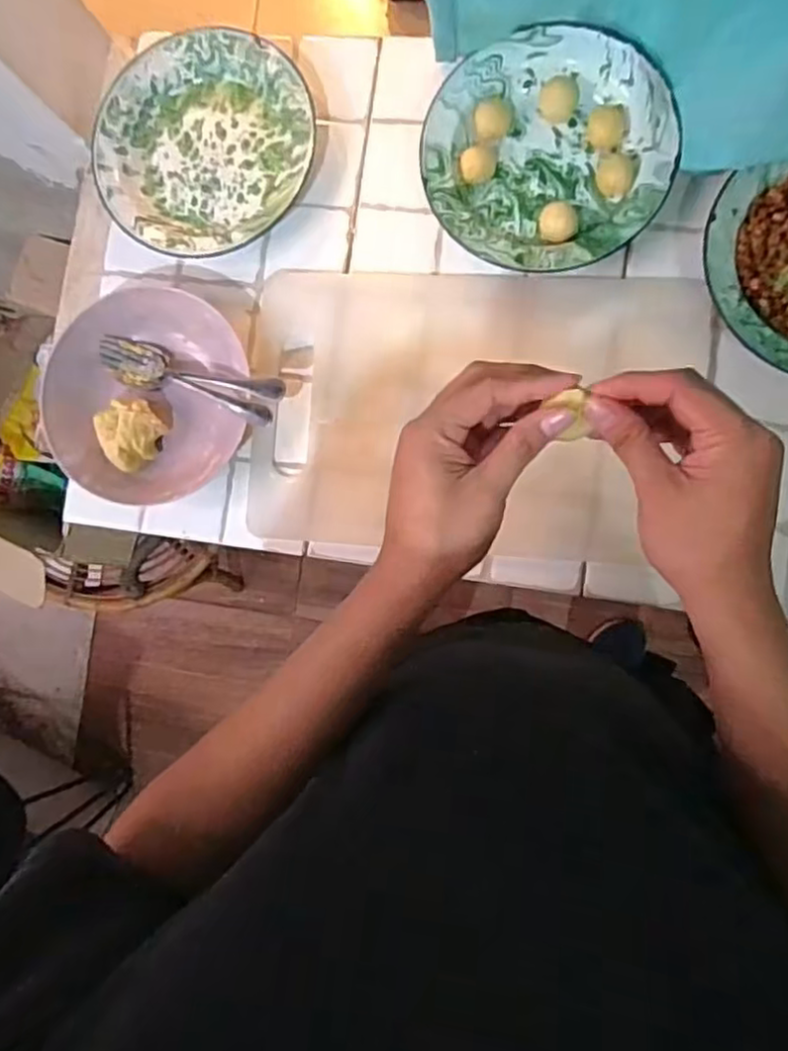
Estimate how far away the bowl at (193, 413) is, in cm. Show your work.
Edges: (144, 284), (144, 506)
Actual span ≈ 20.6 cm
Apparent span = 506 - 284 = 222 px
Focal length ≈ 670 px
Distance from the camera = focal length × actual span / apparent span = 670 × 20.6 / 222 = 62.2 cm
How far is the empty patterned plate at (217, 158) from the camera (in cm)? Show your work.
Edges: (203, 27), (203, 258)
Actual span ≈ 21.8 cm
Apparent span = 258 - 27 = 231 px
Distance from the camera = focal length × actual span / apparent span = 670 × 21.8 / 231 = 63.2 cm
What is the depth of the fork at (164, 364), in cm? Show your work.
Edges: (99, 356), (285, 391)
Actual span ≈ 17.2 cm
Apparent span = √((285 - 99)² + (391 - 356)²) = 189 px
Distance from the camera = focal length × actual span / apparent span = 670 × 17.2 / 189 = 61.0 cm
